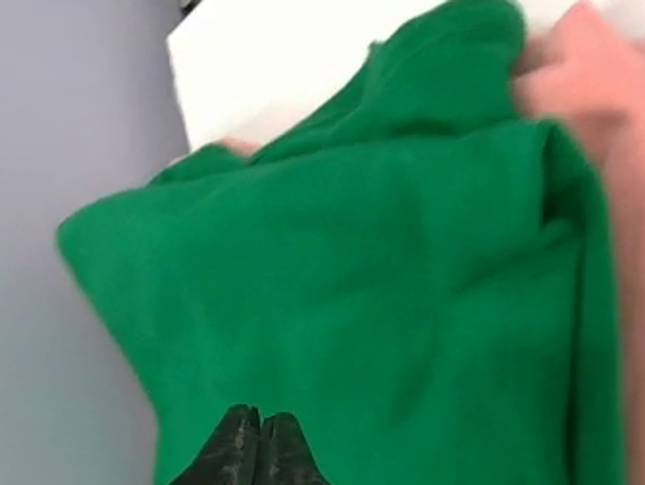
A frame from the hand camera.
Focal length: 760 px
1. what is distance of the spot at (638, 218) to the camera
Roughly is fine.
That's 0.16 m.
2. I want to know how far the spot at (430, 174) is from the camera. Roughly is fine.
Roughly 0.17 m.
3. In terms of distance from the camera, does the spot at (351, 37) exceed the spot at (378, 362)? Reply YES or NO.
YES
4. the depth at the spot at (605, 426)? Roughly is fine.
About 0.16 m.
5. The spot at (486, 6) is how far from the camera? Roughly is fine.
I'd say 0.19 m.
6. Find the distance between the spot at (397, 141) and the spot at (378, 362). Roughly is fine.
My estimate is 0.06 m.
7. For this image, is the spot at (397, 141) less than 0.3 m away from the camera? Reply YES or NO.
YES
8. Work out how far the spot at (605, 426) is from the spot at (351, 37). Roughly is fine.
The distance is about 0.20 m.
